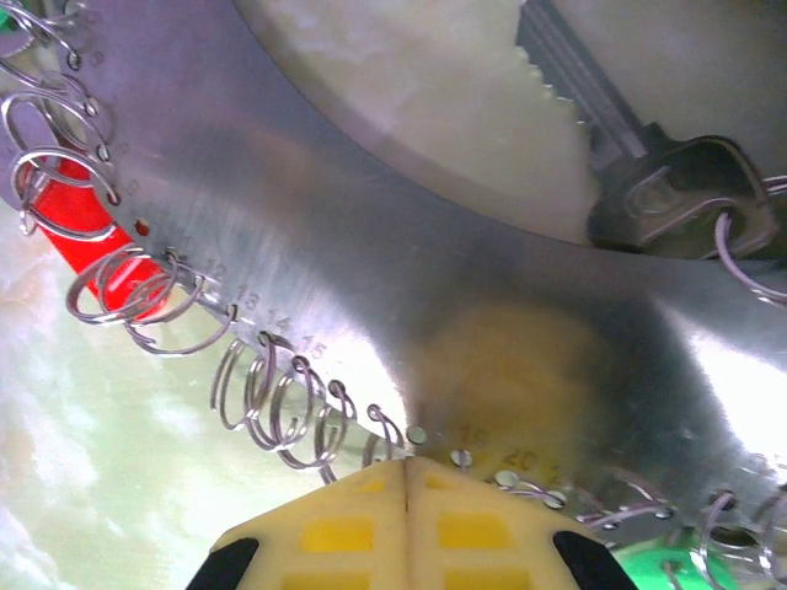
How much should the hand move in the plane perpendicular to the gripper's axis to point right at the small silver key at (615,137) (millimeters)? Say it as you would aloud.
Answer: thirty-four millimetres to the right / sixty-three millimetres up
If the gripper moves 30 millimetres in the direction it points, is it still short of the small silver key at (615,137), or not?
Answer: no
